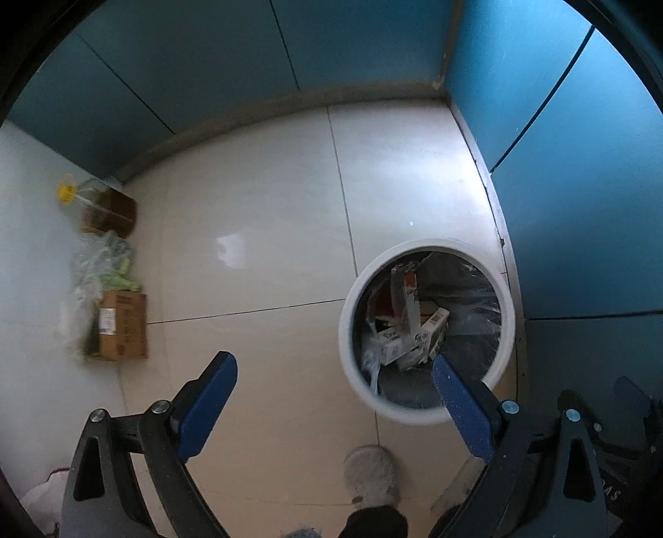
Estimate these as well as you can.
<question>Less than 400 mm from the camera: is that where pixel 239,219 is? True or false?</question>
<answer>false</answer>
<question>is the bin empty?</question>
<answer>no, there's trash in it</answer>
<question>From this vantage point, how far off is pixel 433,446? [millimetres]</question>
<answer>I'd estimate 512 mm.</answer>
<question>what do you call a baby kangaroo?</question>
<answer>a baby kangaroo is called a joey.</answer>
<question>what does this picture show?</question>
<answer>it shows a gripper's view of a tiled floor with a white bin of trash, a few items along the left wall and a person's feet at the bottom.</answer>
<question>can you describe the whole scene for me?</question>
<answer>a wide-angle camera looks down at a beige tiled floor with blue panels along the back and right side, and two gripper fingers reach in from the bottom. a round white bin lined with a dark bag holds some discarded packaging, and someone's feet in fuzzy grey footwear are near it. along the white wall on the left are a cardboard box, a clear plastic bag and a bottle with a yellow cap.</answer>
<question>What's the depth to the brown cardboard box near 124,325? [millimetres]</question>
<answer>It's about 537 mm away.</answer>
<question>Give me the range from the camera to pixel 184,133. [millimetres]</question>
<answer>612 mm from the camera.</answer>
